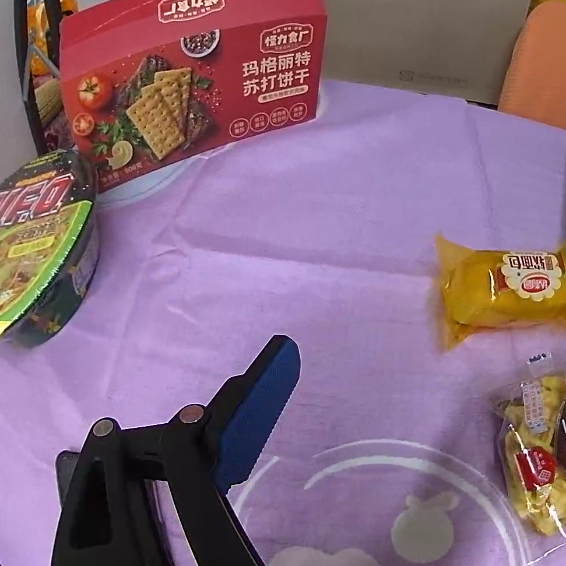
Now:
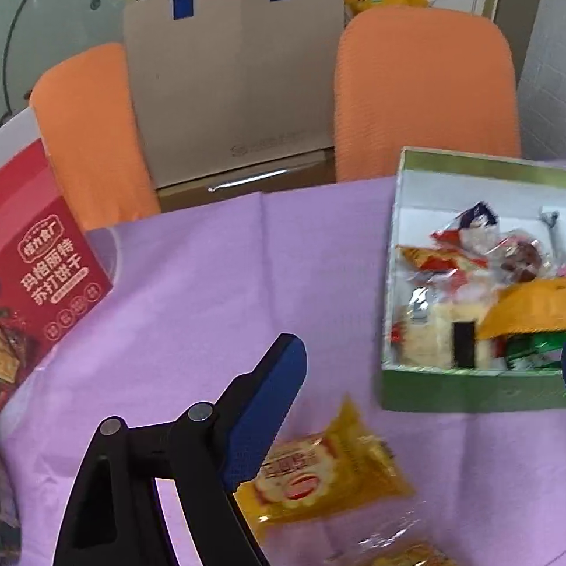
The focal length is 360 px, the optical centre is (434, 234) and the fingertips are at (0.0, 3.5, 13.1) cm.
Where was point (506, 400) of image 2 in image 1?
out of view
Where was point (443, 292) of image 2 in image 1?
out of view
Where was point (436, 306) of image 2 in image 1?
out of view
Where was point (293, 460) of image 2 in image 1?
[535, 260]
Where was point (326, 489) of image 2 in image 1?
[551, 293]
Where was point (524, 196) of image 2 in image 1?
out of view
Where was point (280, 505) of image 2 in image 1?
[515, 292]
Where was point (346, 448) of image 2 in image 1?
out of view
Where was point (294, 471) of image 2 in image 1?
[533, 269]
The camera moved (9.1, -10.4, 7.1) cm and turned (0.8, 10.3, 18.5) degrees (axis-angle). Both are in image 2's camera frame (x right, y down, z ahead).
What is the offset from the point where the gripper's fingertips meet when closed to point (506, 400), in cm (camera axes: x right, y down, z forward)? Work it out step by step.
Match in image 1: out of view, so can't triangulate
Depth ≈ 19.7 cm
Right of the camera ≈ 4.4 cm
Down from the camera ≈ 9.9 cm
From the fingertips = (right, down, depth) − fingertips = (4.4, 9.9, 19.7) − (0.0, 3.5, 13.1) = (4.4, 6.4, 6.6) cm
Between the fingers? no
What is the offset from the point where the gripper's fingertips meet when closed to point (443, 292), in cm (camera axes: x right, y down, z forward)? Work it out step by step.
Match in image 1: out of view, so can't triangulate
Depth ≈ 21.8 cm
Right of the camera = (x − centre x) × depth ÷ focal length = (443 − 434) × 21.8 ÷ 360 = 0.5 cm
Down from the camera = (y − centre y) × depth ÷ focal length = (292 − 234) × 21.8 ÷ 360 = 3.5 cm
From the fingertips = (right, down, depth) − fingertips = (0.5, 3.5, 21.8) − (0.0, 3.5, 13.1) = (0.5, 0.0, 8.7) cm
Between the fingers? no
